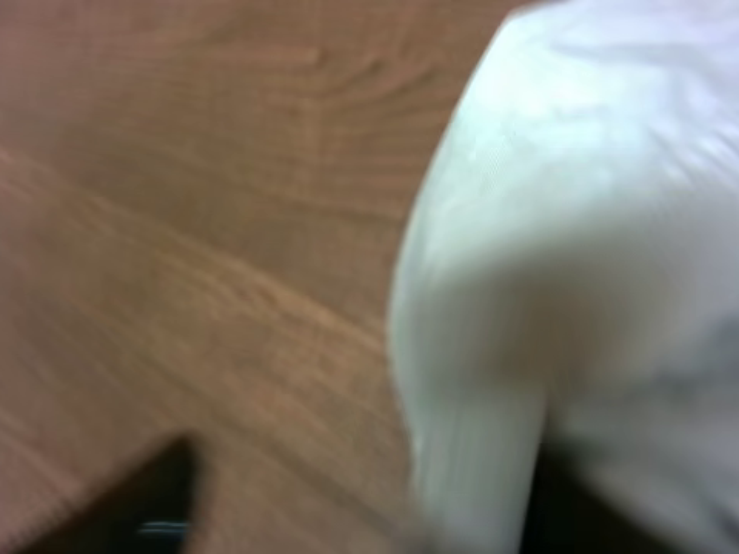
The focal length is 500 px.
Input: how far forward along the gripper's pointing direction is the white fabric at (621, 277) relative to the finger tips
a. 4.6cm
b. 1.0cm
c. 9.7cm
d. 2.1cm
Output: c.
Input: Gripper needs to go left or right to reach the white fabric?
a. left
b. right
Output: b.
